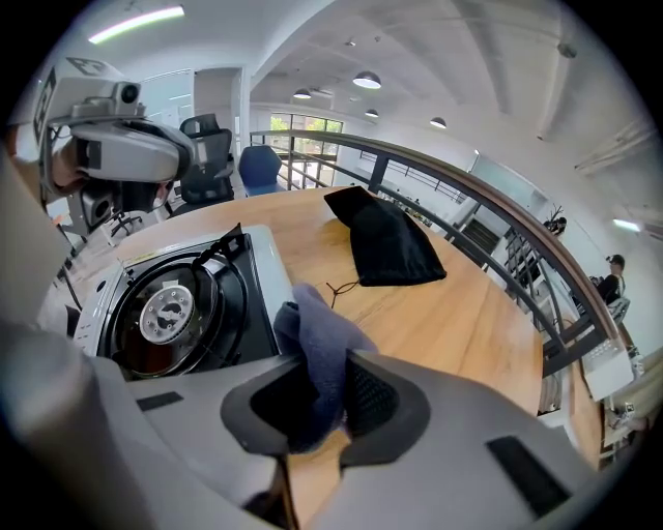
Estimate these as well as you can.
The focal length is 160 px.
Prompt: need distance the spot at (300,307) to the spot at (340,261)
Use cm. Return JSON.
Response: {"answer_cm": 22.6}

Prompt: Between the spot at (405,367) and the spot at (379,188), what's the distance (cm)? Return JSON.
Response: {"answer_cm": 92.3}

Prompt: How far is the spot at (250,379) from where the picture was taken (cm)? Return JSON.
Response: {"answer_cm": 6.1}

